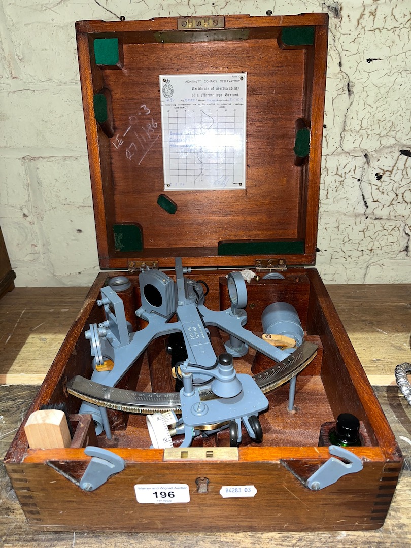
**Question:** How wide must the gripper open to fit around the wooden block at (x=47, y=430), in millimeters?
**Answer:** 36 millimeters

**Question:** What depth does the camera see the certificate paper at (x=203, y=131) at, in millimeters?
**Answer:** 731 millimeters

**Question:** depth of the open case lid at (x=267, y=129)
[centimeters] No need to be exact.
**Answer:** 73 centimeters

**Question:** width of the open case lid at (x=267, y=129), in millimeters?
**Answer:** 283 millimeters

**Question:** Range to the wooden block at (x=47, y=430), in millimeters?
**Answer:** 502 millimeters

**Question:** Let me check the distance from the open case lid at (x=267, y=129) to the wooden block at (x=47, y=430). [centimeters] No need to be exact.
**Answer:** 42 centimeters

